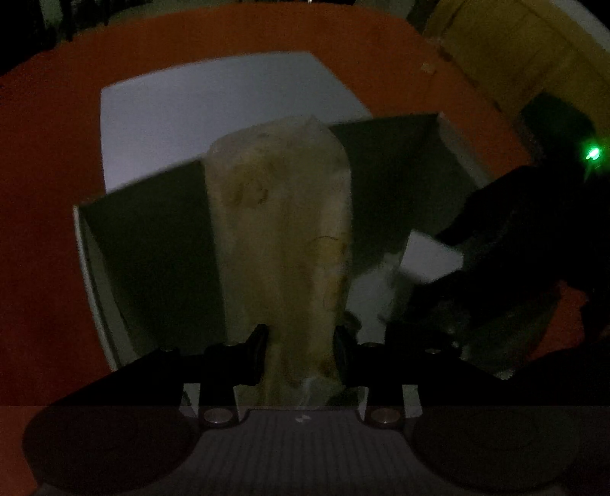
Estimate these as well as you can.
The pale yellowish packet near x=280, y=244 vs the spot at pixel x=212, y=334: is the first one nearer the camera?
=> Yes.
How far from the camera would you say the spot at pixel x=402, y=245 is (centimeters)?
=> 32.1 centimeters.
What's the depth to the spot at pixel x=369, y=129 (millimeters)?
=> 221 millimeters.
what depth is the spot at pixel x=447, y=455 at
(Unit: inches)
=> 1.6 inches.
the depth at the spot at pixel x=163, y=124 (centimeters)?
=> 28.0 centimeters.
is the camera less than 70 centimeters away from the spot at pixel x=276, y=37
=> Yes.
